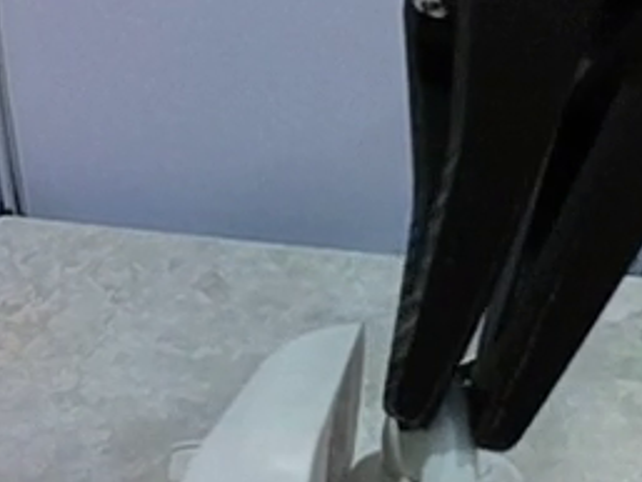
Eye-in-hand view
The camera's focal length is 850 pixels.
depth of the spot at pixel x=41, y=333
Report lengths in cm. A rough figure will do.
=> 71
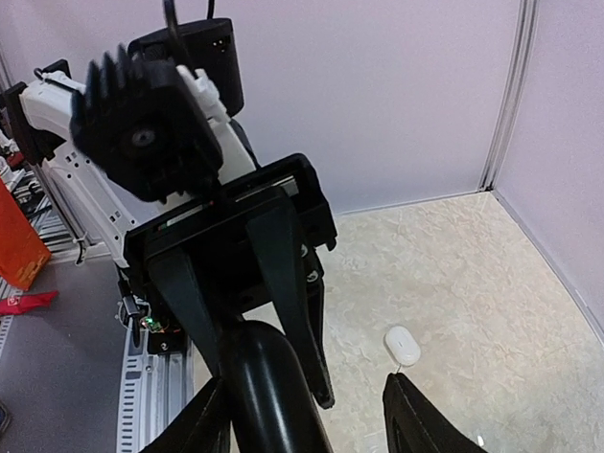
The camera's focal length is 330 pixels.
depth of the spot at pixel x=240, y=410
Report lengths in cm. A rough figure will do.
=> 8
